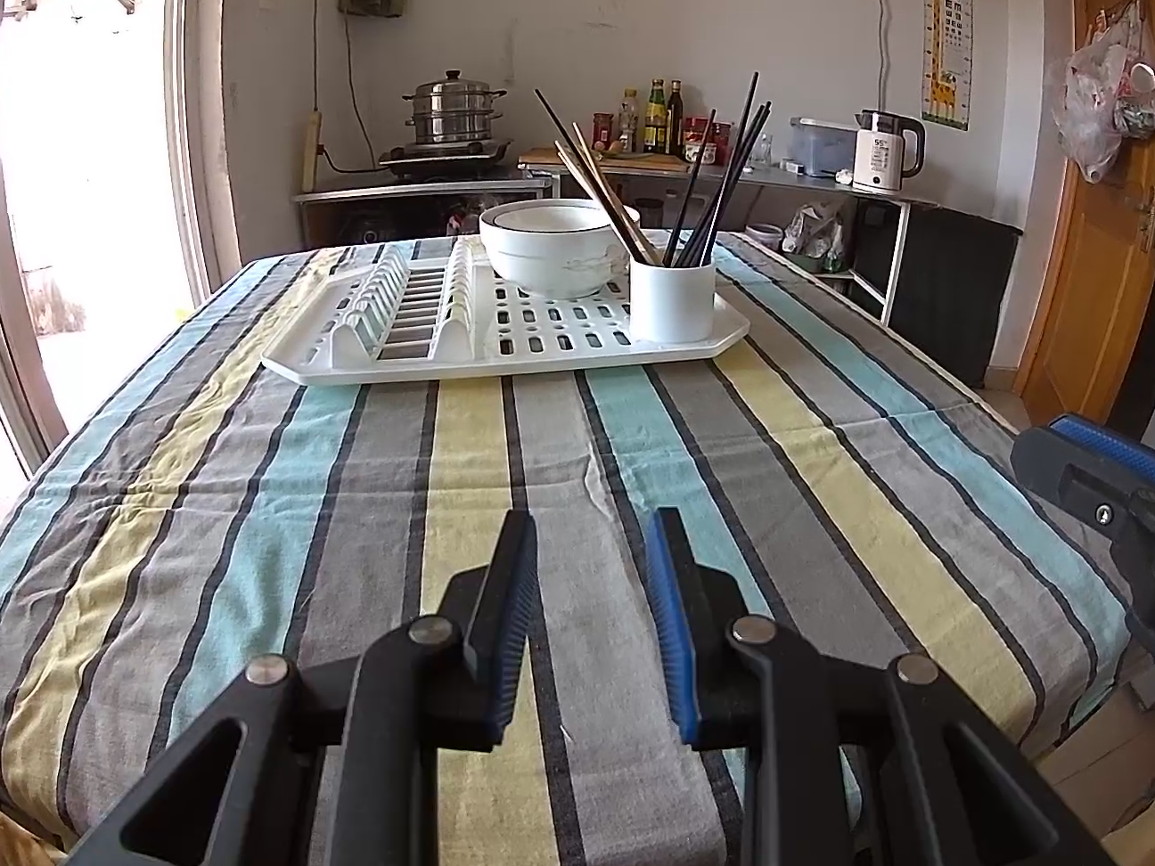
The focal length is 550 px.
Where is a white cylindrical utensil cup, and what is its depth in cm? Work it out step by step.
Location: (673, 304)
Endpoints: (631, 302), (713, 305)
Size in pixels = sqrt((713 - 631)**2 + (305 - 302)**2) = 82 px
Physical size ~ 6.5 cm
Distance from the camera = focal length * physical size / size in pixels = 550 * 6.5 / 82 = 43.6 cm
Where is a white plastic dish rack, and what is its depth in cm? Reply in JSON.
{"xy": [396, 320], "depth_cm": 47.1}
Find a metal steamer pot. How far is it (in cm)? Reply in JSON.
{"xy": [454, 110], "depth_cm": 138.7}
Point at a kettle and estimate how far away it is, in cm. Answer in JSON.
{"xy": [880, 147], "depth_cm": 125.9}
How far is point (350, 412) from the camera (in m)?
0.343
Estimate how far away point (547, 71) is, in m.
1.607
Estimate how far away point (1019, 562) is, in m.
0.219
